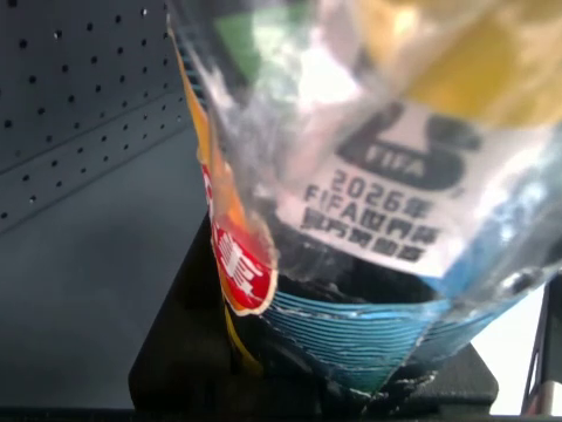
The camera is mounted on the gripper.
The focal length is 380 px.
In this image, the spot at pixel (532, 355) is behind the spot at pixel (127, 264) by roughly 23.0 centimetres.
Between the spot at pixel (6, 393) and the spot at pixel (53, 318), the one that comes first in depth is the spot at pixel (6, 393).
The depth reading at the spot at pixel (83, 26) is 25.6 centimetres.
